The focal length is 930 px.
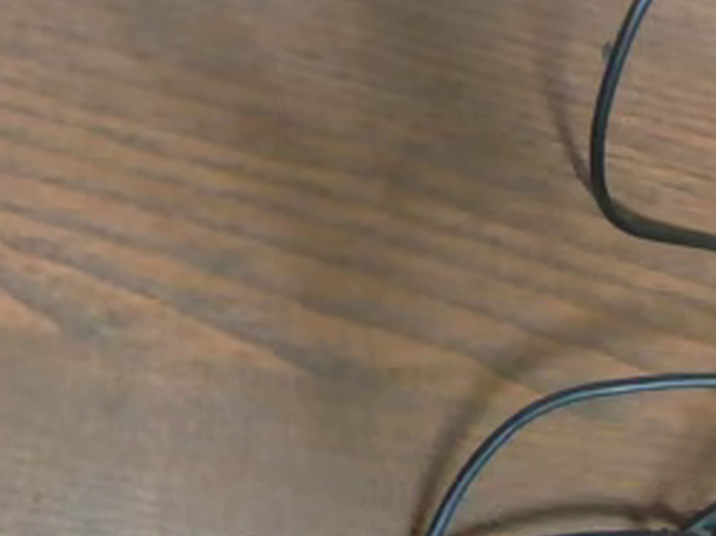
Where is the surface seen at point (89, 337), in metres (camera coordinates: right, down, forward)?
(-0.080, 0.021, 0.293)

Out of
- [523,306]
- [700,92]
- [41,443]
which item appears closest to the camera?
[41,443]

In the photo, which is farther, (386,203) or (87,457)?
(386,203)

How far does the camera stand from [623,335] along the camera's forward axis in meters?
0.309

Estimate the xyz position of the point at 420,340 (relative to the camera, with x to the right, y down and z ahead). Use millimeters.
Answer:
(21, 24, 302)

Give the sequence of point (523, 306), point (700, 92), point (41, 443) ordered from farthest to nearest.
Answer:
point (700, 92), point (523, 306), point (41, 443)

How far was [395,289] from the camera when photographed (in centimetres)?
30.6

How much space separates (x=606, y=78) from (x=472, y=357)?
0.114 meters

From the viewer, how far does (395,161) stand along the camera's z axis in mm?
316

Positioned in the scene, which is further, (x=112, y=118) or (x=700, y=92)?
(x=700, y=92)

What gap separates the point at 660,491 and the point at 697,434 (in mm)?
24

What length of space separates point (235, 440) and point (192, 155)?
0.306 feet

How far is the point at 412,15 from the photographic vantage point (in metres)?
0.330

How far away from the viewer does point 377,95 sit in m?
0.321

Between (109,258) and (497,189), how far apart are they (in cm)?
12.9

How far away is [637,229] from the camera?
0.318 meters

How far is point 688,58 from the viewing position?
337mm

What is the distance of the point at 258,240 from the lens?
1.001ft

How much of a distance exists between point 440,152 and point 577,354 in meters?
0.083

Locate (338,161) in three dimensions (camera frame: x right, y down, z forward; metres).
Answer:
(-0.006, -0.036, 0.314)

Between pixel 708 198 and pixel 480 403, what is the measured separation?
0.374 ft

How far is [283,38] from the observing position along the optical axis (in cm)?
32.3

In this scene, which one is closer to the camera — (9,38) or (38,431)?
(38,431)
